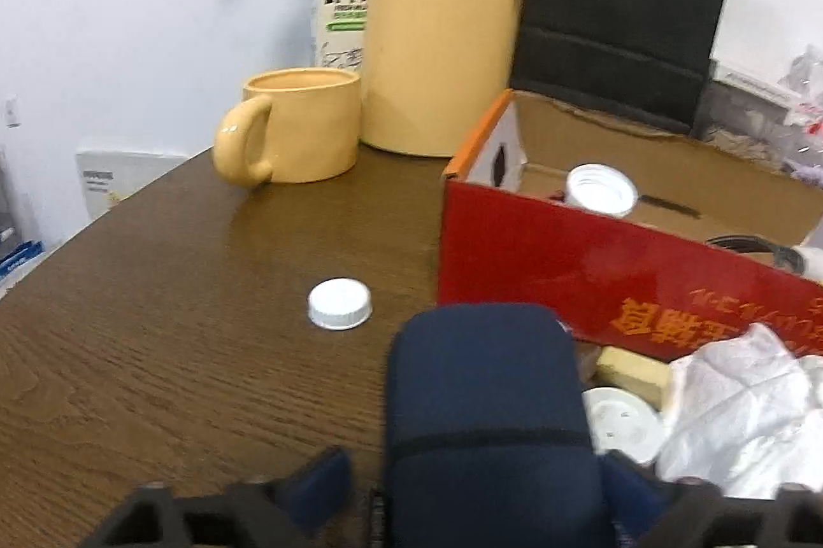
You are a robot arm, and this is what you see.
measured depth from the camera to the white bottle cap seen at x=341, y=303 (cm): 21.4
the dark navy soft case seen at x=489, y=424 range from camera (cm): 14.5
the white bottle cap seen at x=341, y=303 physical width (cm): 3.1
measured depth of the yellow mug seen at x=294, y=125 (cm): 29.8
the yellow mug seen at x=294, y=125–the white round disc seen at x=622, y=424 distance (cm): 28.9
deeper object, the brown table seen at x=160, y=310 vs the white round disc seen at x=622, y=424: brown table
